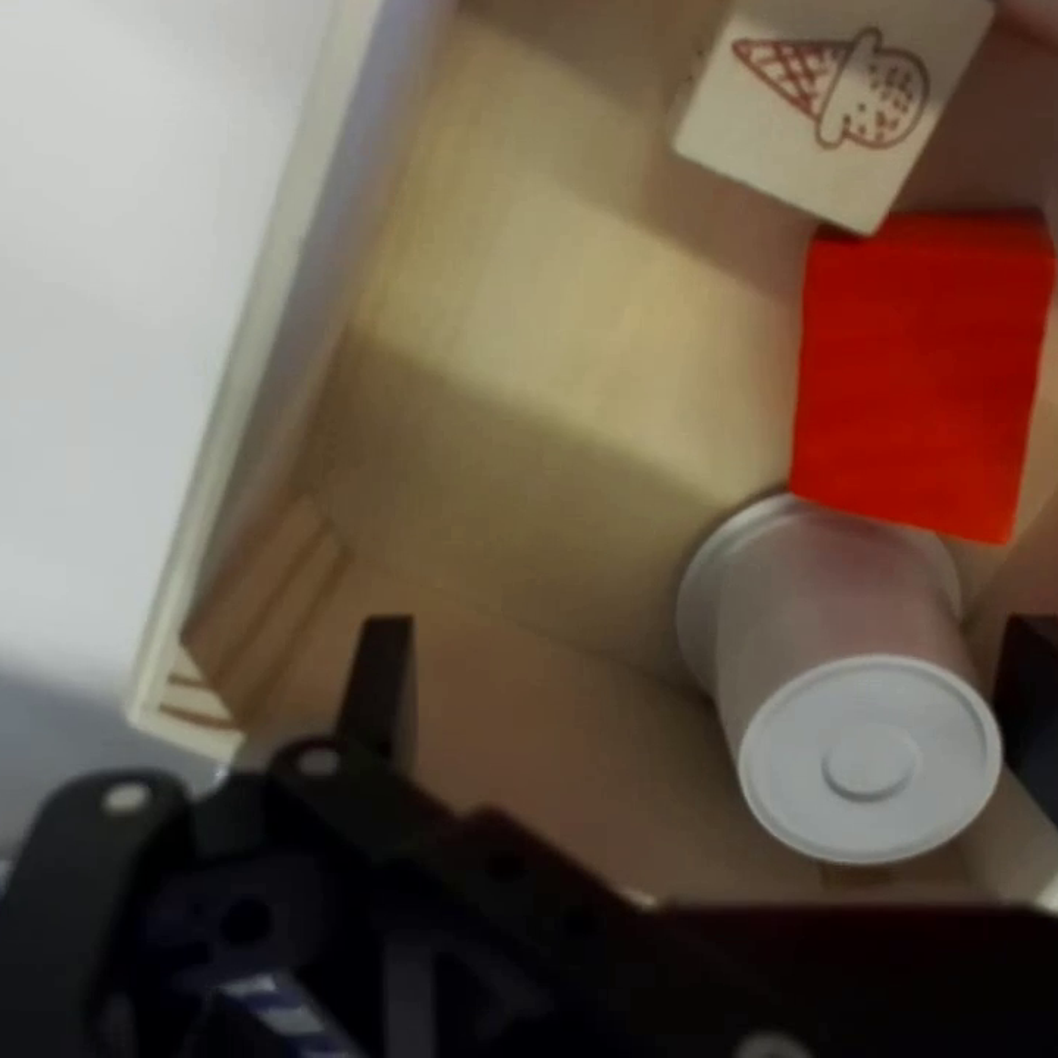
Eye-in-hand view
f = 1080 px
Query: What is the true length of the white cylinder at (x=819, y=592), not its size in pixels? Answer in centimeters.
Result: Measured along its longest side, the white cylinder at (x=819, y=592) is about 6.3 cm.
Query: Width across the red block at (x=930, y=291), please. Answer in centimeters.
Result: The red block at (x=930, y=291) measures 3.4 cm across.
Query: Can the hand, opened 5 cm, get around the white cylinder at (x=819, y=592)? (yes/no)
Result: Yes
